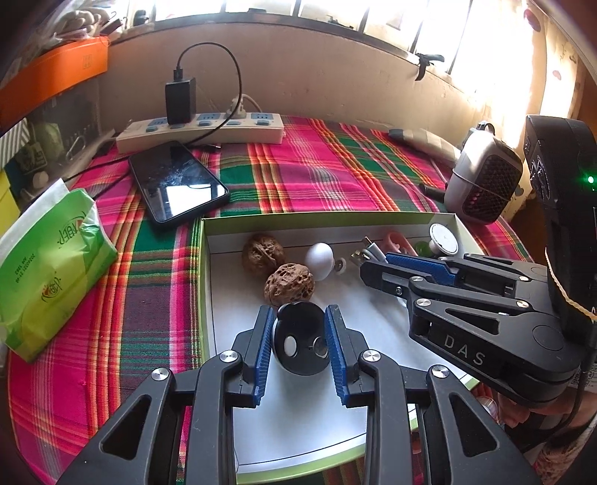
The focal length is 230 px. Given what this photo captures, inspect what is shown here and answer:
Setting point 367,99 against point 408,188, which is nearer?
point 408,188

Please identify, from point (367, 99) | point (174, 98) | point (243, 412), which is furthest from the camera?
point (367, 99)

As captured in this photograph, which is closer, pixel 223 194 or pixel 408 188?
pixel 223 194

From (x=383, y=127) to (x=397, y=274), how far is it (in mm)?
489

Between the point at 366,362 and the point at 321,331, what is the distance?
0.042 meters

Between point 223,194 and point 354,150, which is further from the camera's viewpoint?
point 354,150

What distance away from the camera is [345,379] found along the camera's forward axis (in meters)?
0.070

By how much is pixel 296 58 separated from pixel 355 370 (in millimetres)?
482

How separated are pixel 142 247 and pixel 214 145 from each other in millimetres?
182

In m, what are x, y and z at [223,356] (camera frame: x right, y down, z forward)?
(-0.028, 0.038, 0.076)

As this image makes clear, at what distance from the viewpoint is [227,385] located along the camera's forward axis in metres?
0.066

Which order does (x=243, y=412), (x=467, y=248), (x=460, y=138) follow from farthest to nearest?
(x=460, y=138), (x=467, y=248), (x=243, y=412)

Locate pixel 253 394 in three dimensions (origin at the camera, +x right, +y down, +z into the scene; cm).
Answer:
(-1.5, 4.6, 6.5)

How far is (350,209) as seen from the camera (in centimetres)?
22.2

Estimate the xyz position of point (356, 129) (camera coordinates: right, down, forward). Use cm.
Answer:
(11.8, -25.3, 41.0)

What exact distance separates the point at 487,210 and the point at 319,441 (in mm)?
335

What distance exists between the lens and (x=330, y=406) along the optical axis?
4.27 inches

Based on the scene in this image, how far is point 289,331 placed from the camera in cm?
10.5

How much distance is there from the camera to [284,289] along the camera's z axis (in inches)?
4.87

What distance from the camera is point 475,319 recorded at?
74 millimetres

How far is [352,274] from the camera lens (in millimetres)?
170

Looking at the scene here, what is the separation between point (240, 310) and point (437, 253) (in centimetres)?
16.4

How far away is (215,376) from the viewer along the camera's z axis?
6.5 centimetres
